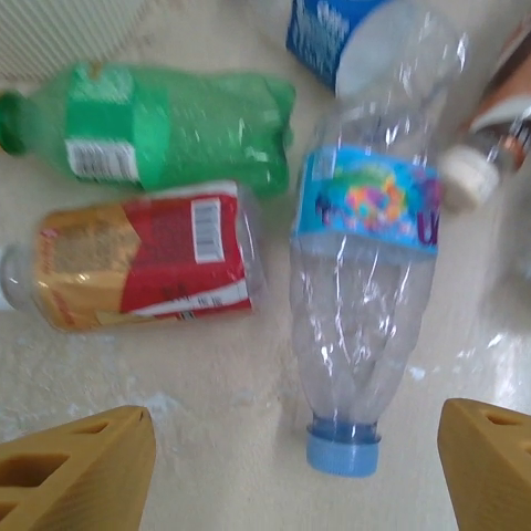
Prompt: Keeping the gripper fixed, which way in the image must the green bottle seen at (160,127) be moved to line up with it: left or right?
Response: Right

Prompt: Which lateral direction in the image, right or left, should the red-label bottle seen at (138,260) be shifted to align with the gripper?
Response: Right

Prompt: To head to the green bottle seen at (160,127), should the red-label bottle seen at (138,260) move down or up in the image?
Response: Up

